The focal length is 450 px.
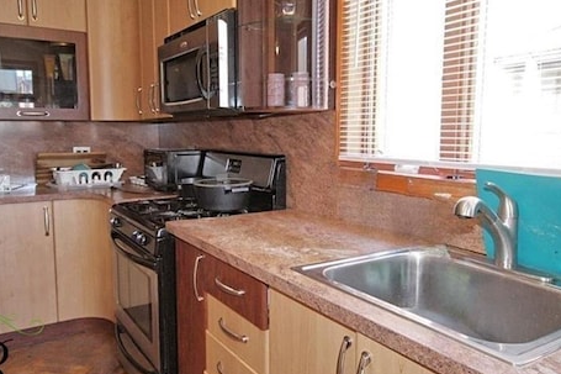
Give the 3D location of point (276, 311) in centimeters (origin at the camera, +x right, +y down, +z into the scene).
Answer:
(-1, 32, 117)

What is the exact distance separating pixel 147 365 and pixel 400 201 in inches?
48.3

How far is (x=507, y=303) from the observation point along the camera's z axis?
1.13m

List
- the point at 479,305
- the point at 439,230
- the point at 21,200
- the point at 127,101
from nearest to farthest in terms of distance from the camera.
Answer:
the point at 479,305 < the point at 439,230 < the point at 21,200 < the point at 127,101

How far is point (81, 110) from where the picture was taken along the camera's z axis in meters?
2.78

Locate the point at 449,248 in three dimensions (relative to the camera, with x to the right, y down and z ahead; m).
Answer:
(0.50, 0.18, 1.36)

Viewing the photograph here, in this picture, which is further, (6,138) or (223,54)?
(6,138)

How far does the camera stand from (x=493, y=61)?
4.22 feet

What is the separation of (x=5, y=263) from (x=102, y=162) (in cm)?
99

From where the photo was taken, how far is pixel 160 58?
2370 mm

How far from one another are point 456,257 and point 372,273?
9.3 inches

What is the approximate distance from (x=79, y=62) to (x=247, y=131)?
123cm

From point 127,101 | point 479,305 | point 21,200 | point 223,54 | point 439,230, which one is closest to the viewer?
point 479,305

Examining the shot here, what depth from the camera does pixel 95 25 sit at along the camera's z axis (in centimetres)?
277

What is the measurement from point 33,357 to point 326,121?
2047 millimetres

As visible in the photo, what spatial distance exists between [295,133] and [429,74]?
28.0 inches

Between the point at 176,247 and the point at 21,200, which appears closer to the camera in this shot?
the point at 176,247

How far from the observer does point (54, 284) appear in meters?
2.61

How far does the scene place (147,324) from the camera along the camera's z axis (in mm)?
1835

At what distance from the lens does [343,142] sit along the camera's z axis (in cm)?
177

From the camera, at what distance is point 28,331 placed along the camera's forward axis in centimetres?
256

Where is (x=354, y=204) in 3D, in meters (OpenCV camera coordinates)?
(0.28, 0.07, 1.74)

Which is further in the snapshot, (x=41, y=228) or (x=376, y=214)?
(x=41, y=228)
